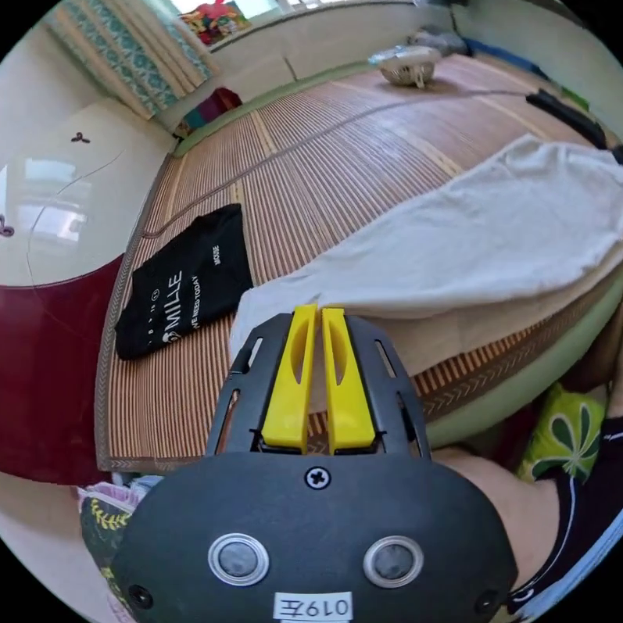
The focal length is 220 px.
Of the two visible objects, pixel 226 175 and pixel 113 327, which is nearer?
pixel 113 327

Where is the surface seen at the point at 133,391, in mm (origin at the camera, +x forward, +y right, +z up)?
(427, -450, -202)

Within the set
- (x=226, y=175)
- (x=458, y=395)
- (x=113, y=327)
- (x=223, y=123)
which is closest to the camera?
(x=458, y=395)

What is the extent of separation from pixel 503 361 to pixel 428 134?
57.3cm

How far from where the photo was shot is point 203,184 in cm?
70.6

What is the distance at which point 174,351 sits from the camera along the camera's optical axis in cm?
42.8

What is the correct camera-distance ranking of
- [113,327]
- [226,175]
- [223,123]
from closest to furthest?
[113,327] → [226,175] → [223,123]

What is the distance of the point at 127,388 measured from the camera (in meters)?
0.430

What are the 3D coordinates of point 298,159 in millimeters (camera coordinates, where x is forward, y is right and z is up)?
(549, -38, 436)

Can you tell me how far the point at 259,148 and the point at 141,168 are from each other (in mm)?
689

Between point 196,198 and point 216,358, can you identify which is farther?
point 196,198

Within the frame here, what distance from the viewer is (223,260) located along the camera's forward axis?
0.464 meters

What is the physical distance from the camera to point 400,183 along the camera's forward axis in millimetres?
391

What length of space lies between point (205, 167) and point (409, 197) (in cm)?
86.8

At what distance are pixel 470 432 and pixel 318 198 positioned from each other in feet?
1.735

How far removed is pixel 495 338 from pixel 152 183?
137.5cm

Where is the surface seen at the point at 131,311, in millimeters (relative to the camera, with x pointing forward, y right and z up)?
(492, -499, -1)

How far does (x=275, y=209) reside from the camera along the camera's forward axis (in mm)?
491

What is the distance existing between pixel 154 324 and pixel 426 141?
0.816 meters

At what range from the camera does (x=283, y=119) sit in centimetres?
73.8

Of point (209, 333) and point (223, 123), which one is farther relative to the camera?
point (223, 123)

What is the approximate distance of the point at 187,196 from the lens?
2.349 feet

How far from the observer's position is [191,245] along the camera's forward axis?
0.527 m
